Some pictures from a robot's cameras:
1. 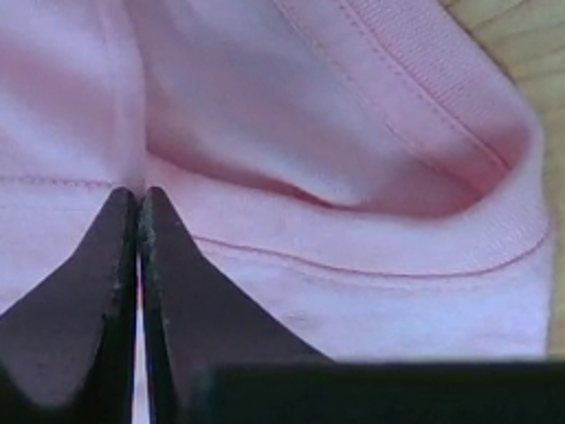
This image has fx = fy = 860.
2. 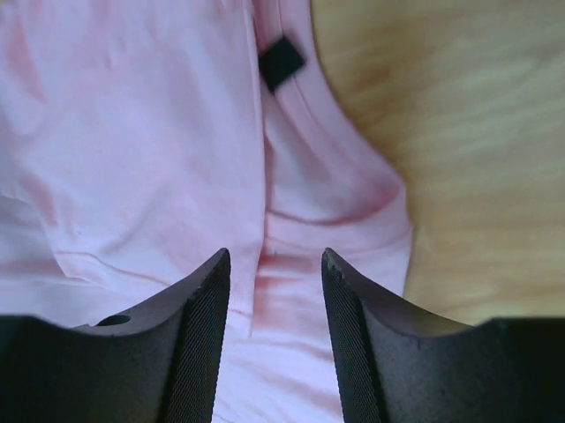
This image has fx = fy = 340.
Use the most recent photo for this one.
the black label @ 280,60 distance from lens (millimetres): 148
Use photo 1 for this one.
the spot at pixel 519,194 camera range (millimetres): 165
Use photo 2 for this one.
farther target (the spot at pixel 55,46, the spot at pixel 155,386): spot at pixel 55,46
